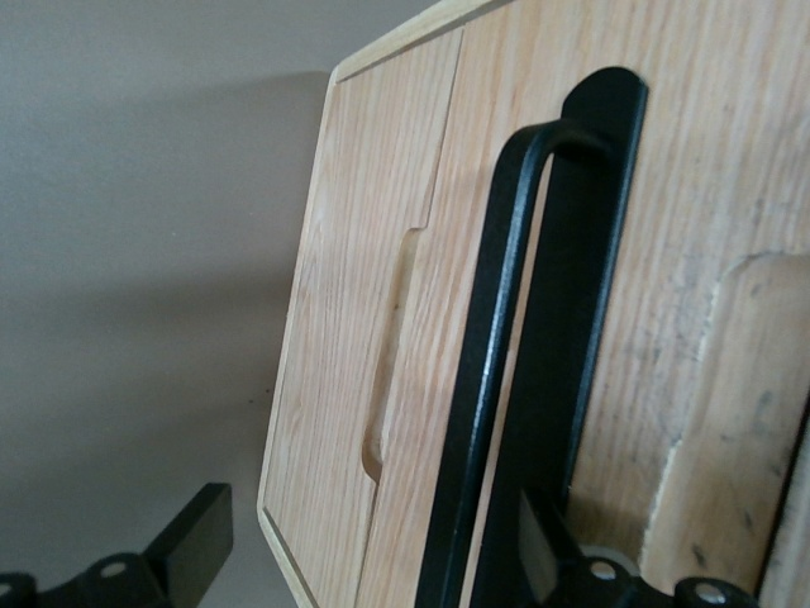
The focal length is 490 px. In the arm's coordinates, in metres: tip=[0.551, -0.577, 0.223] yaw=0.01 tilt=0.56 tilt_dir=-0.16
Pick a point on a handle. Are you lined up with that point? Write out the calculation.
Handle: pixel (591, 142)
Where the gripper would land: (222, 319)
Error right in the picture ≈ 0.052 m
Error up in the picture ≈ 0.102 m
Picture right, in the arm's axes = (cos(yaw), sin(yaw)) = (cos(0.01), sin(0.01)) = (1.000, 0.010)
Picture up, in the arm's axes = (-sin(yaw), cos(yaw)) = (-0.010, 1.000)
Move = error right × picture right + error up × picture up = 0.052 × (1.000, 0.010) + 0.102 × (-0.010, 1.000) = (0.051, 0.103) m
Goal = tip + move = (0.551, -0.577) + (0.051, 0.103) = (0.602, -0.474) m
Length of the move = √(0.051² + 0.103²) = 0.115 m
Lined up (within 0.02 m)? 0.115 ≥ 0.02, so no
